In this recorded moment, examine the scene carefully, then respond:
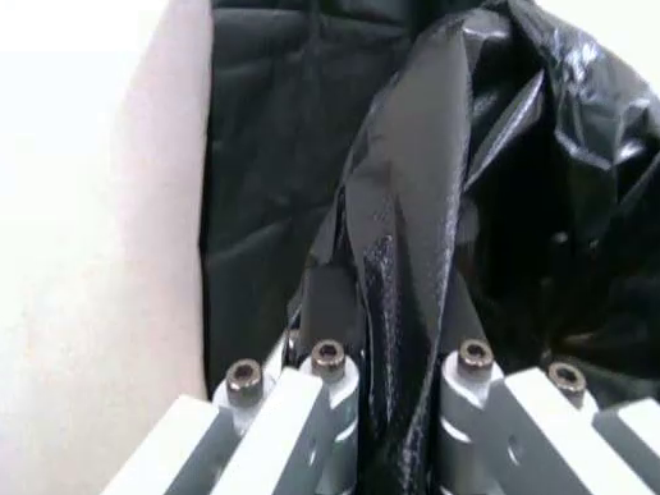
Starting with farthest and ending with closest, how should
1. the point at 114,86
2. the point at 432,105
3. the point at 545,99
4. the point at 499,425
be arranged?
the point at 114,86
the point at 545,99
the point at 432,105
the point at 499,425

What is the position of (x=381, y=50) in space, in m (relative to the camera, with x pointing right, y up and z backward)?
(0.044, 0.124, -0.347)

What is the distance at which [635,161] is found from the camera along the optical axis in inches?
6.73

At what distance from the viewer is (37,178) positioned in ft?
0.964

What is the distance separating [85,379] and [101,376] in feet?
0.042

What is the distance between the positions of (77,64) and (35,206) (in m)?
0.084

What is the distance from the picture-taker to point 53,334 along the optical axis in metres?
0.339

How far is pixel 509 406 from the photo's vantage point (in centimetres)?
7.2

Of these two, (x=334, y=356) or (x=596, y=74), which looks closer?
(x=334, y=356)

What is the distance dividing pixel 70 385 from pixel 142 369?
57 mm

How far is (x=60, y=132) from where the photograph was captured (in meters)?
0.289

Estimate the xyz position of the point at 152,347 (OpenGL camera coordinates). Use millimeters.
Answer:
(-163, -69, -382)

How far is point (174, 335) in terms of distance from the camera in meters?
0.387

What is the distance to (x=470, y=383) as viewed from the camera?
83 millimetres

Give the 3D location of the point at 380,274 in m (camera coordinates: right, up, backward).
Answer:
(0.013, -0.005, -0.103)

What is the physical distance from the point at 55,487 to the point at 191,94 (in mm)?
307

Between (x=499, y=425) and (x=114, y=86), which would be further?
(x=114, y=86)

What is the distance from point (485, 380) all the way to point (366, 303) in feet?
0.103

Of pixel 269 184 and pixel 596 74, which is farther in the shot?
pixel 269 184

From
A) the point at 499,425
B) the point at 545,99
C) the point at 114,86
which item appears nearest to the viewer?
the point at 499,425

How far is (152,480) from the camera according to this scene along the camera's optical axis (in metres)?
0.066

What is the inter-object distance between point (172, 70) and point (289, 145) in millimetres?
94

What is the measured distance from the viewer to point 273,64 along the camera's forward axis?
0.933 feet
